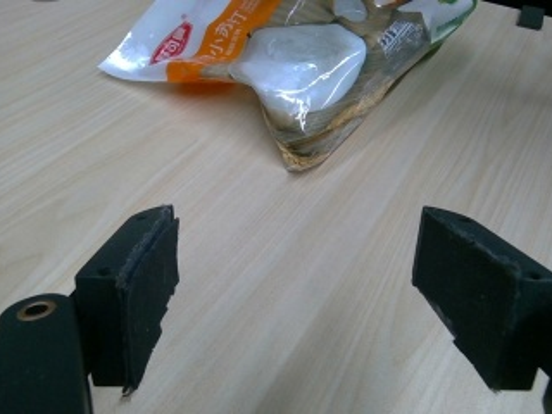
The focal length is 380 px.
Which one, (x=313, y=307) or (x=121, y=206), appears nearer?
(x=313, y=307)

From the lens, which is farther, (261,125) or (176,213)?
(261,125)

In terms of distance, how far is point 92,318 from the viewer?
68 mm

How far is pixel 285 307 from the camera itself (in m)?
0.17

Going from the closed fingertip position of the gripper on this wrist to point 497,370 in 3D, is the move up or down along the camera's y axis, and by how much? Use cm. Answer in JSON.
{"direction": "down", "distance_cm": 2.5}

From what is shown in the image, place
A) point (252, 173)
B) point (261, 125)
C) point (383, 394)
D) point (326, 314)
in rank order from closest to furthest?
point (383, 394) < point (326, 314) < point (252, 173) < point (261, 125)

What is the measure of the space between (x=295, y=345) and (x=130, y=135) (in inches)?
6.79

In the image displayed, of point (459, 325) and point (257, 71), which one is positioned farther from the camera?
point (257, 71)

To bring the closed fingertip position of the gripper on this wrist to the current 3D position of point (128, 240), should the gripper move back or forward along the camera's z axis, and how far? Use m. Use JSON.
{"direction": "back", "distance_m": 0.033}

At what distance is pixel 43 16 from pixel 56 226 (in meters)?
0.27

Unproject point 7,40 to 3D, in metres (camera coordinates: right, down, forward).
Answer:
(-0.238, -0.148, 0.322)

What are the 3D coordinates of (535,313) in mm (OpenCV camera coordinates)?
(48, 20, 70)

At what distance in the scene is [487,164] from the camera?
0.24m

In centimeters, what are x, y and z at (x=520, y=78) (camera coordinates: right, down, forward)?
(19.5, -10.3, 30.3)

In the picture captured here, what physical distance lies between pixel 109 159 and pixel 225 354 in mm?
144

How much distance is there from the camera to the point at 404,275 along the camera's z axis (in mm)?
188

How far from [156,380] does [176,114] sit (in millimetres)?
176

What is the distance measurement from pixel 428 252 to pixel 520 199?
0.528 feet

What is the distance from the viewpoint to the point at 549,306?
0.07 metres

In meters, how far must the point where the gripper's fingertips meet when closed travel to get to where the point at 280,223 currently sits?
0.09

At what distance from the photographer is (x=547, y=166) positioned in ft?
0.79

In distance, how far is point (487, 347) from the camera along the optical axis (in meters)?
0.08

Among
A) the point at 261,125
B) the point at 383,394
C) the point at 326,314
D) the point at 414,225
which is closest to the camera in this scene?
the point at 383,394

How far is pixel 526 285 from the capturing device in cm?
6.9

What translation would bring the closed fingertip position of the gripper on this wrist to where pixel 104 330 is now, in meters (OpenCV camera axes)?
(-0.038, 0.016, -0.045)

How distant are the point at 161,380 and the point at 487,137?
0.25 meters

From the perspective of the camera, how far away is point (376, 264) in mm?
191
